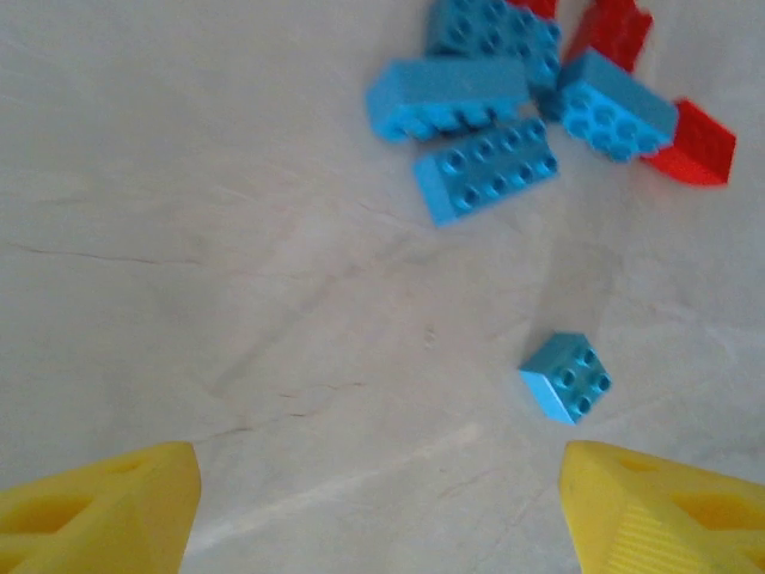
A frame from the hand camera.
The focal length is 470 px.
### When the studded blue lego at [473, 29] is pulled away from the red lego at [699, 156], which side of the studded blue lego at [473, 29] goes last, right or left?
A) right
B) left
A)

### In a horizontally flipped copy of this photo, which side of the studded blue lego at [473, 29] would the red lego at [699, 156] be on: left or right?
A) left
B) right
A)

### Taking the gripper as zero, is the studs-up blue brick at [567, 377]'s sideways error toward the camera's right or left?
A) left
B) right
B)

